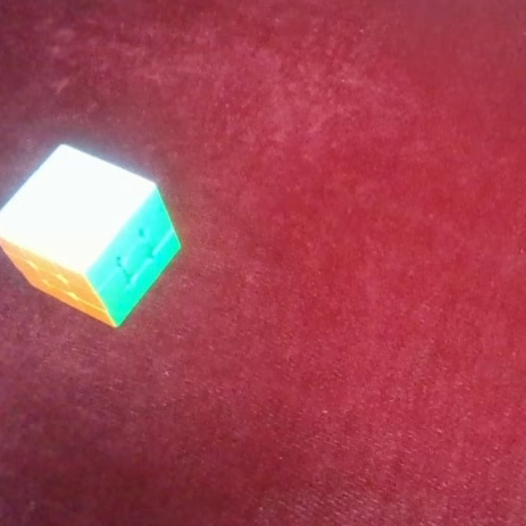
From the image, the width of the cube at (85,233) is estimated at 3.1 inches.
In this image, the depth of the cube at (85,233) is roughly 14.8 inches.
